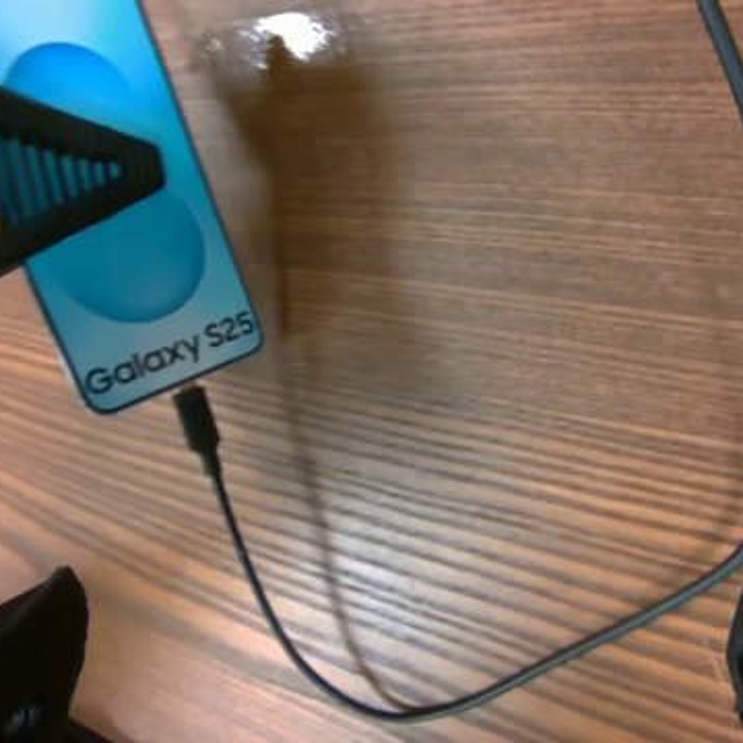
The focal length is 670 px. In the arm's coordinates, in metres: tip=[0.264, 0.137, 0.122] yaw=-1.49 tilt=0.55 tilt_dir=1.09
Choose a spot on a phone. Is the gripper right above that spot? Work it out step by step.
Phone: at (137, 285)
Going straight down, the gripper lands at: (603, 426)
Offset right in the picture ≈ -0.143 m
Offset up in the picture ≈ 0.044 m
Picture right, in the arm's axes = (cos(yaw), sin(yaw)) = (cos(-1.49), sin(-1.49)) = (0.081, -0.997)
Picture up, in the arm's axes = (-sin(yaw), cos(yaw)) = (0.997, 0.081)
Move = offset right × picture right + offset up × picture up = -0.143 × (0.081, -0.997) + 0.044 × (0.997, 0.081) = (0.032, 0.146) m
Goal = tip + move = (0.264, 0.137) + (0.032, 0.146) = (0.296, 0.283) m
Distance to move = √(0.032² + 0.146²) = 0.149 m
Lined up (within 0.02 m)? 0.149 ≥ 0.02, so no
